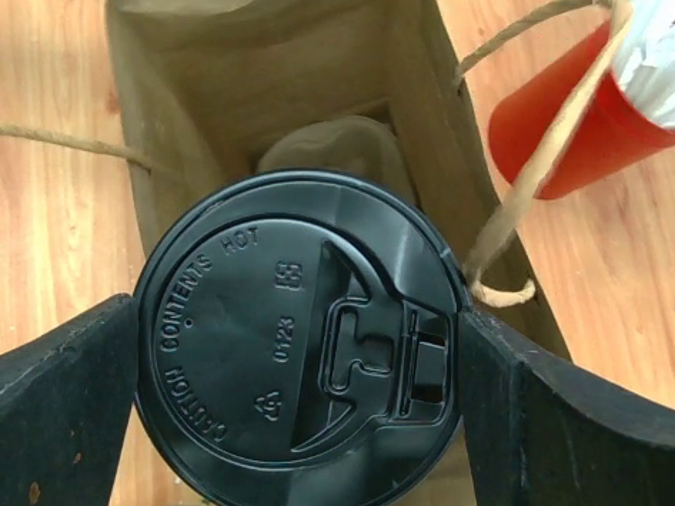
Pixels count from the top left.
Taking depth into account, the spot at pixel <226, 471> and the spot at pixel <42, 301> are 326 millimetres apart.
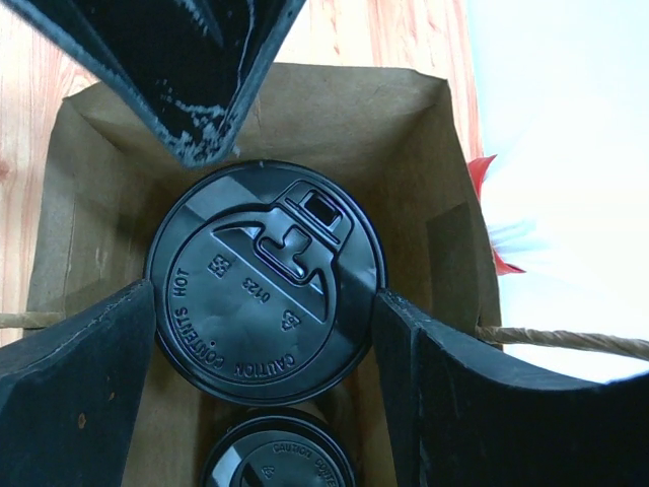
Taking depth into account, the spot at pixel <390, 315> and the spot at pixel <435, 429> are 38 millimetres apart.
